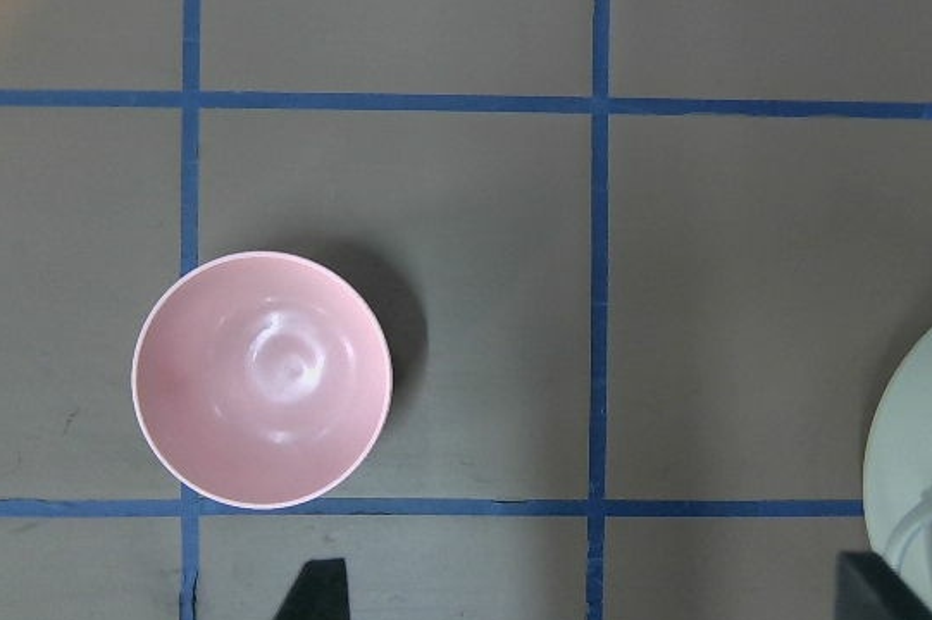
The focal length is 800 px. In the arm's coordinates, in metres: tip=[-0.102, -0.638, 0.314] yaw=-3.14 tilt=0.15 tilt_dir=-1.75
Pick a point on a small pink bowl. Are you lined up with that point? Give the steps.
Small pink bowl: pixel (260, 362)
Where the gripper would land: (535, 406)
Error right in the image ≈ -0.158 m
Error up in the image ≈ 0.030 m
Image right, in the arm's axes = (cos(yaw), sin(yaw)) = (cos(-3.14), sin(-3.14)) = (-1.000, -0.002)
Image up, in the arm's axes = (-sin(yaw), cos(yaw)) = (0.002, -1.000)
Move = error right · image right + error up · image up = -0.158 · (-1.000, -0.002) + 0.030 · (0.002, -1.000) = (0.158, -0.030) m
Target = tip + move = (-0.102, -0.638) + (0.158, -0.030) = (0.056, -0.668) m
Distance to move = √(0.158² + (-0.030)²) = 0.161 m
Lined up (within 0.02 m)? 0.161 ≥ 0.02, so no
